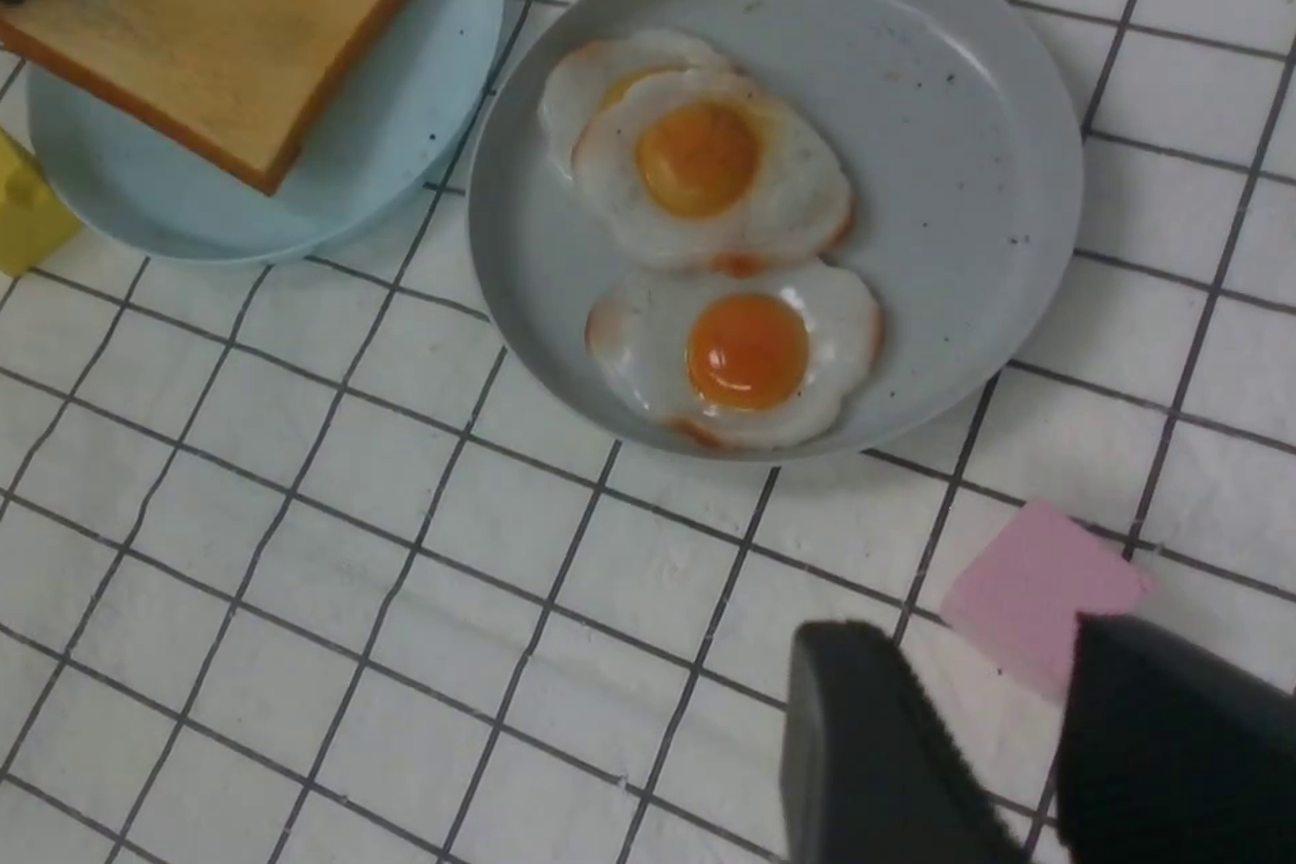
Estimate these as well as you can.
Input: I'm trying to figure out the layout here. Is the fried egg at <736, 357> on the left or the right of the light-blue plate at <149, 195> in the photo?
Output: right
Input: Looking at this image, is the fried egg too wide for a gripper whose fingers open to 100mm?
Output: no
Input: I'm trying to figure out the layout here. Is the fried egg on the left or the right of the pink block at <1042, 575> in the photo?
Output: left
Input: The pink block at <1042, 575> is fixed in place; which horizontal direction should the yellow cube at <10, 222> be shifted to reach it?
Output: right
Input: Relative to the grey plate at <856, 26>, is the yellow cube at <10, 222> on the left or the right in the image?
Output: left
